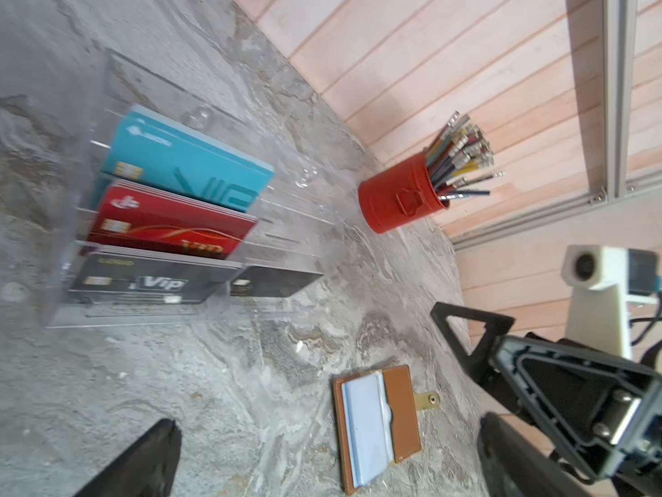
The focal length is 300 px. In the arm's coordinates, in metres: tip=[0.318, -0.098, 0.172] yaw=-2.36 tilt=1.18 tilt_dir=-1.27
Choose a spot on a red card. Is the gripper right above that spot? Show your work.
Red card: at (152, 220)
Where the gripper would land: (127, 435)
Gap right in the picture ≈ -0.037 m, after correcting for the viewing angle (in raw pixels, the point is right of the landing spot)
Gap up in the picture ≈ 0.099 m
Picture right, in the arm's axes = (cos(yaw), sin(yaw)) = (cos(-2.36), sin(-2.36)) = (-0.710, -0.704)
Picture up, in the arm's axes = (-sin(yaw), cos(yaw)) = (0.704, -0.710)
Move = gap right · picture right + gap up · picture up = -0.037 · (-0.710, -0.704) + 0.099 · (0.704, -0.710) = (0.096, -0.044) m
Goal = tip + move = (0.318, -0.098) + (0.096, -0.044) = (0.414, -0.142) m
Length of the move = √(0.096² + (-0.044)²) = 0.106 m
Lined up (within 0.02 m)? 0.106 ≥ 0.02, so no
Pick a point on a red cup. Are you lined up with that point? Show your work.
Red cup: at (396, 195)
Where the gripper would land: (127, 435)
Gap right in the picture ≈ 0.263 m
Gap up in the picture ≈ 0.292 m
Picture right, in the arm's axes = (cos(yaw), sin(yaw)) = (cos(-2.36), sin(-2.36)) = (-0.710, -0.704)
Picture up, in the arm's axes = (-sin(yaw), cos(yaw)) = (0.704, -0.710)
Move = gap right · picture right + gap up · picture up = 0.263 · (-0.710, -0.704) + 0.292 · (0.704, -0.710) = (0.019, -0.392) m
Goal = tip + move = (0.318, -0.098) + (0.019, -0.392) = (0.337, -0.490) m
Length of the move = √(0.019² + (-0.392)²) = 0.392 m
Lined up (within 0.02 m)? 0.392 ≥ 0.02, so no
